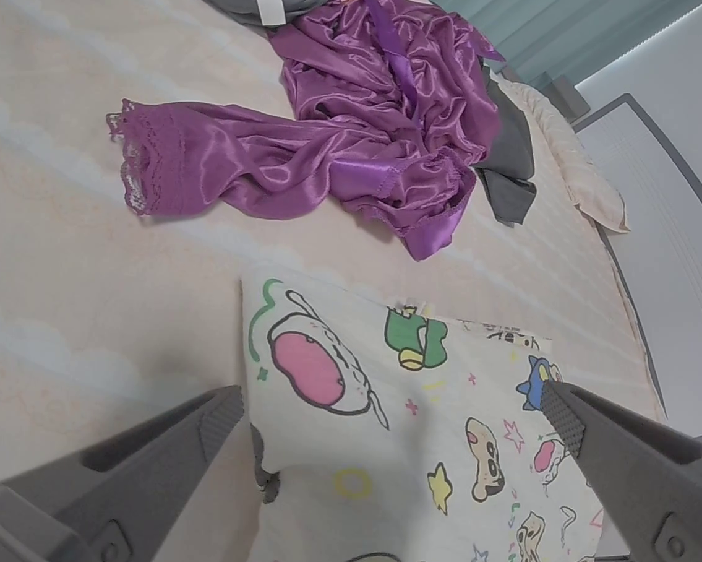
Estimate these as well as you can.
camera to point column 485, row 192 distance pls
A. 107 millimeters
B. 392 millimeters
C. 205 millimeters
B.
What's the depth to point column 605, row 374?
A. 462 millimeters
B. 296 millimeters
A.
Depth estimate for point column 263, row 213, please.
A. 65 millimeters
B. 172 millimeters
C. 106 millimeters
B.
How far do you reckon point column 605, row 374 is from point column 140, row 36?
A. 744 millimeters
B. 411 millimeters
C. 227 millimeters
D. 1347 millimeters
A.
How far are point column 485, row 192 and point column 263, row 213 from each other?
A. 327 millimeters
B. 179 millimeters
A.
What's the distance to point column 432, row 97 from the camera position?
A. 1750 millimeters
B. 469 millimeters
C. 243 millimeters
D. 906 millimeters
C.
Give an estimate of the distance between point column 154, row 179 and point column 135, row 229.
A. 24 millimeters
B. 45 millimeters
A.
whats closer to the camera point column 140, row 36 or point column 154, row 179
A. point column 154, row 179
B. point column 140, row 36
A.
